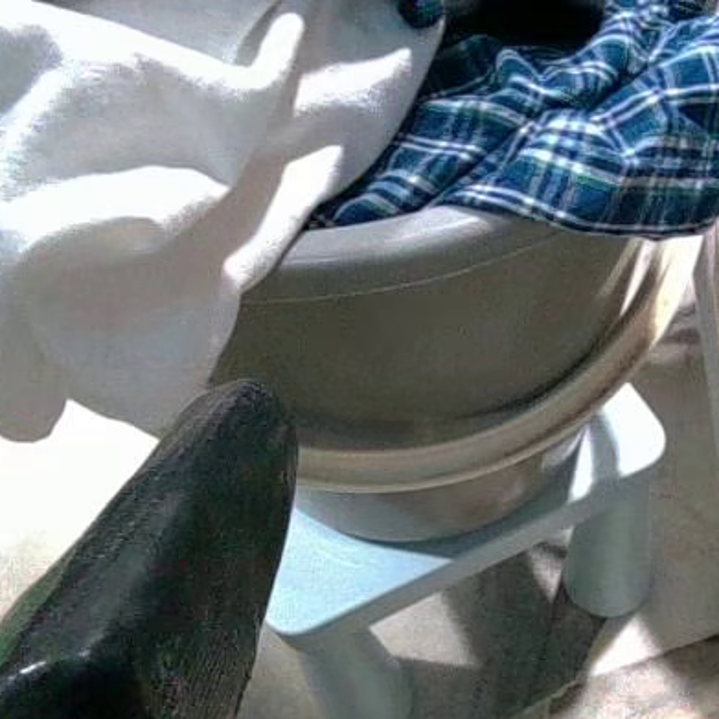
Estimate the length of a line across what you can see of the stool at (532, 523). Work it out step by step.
Actual size ≈ 27.0 cm
Endpoints: (295, 648), (660, 457)
Size in the image = √((660 − 295)² + (648 − 457)²) = 412 px
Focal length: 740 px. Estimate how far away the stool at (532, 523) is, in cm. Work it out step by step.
Distance = focal length × actual size ÷ size in the image = 740 × 27.0 ÷ 412 = 48.5 cm
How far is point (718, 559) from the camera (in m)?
0.764
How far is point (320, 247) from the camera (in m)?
0.194
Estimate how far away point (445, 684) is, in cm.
71.9
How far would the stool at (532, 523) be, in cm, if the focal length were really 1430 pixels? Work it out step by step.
Distance = focal length × actual size ÷ size in the image = 1430 × 27.0 ÷ 412 = 93.7 cm
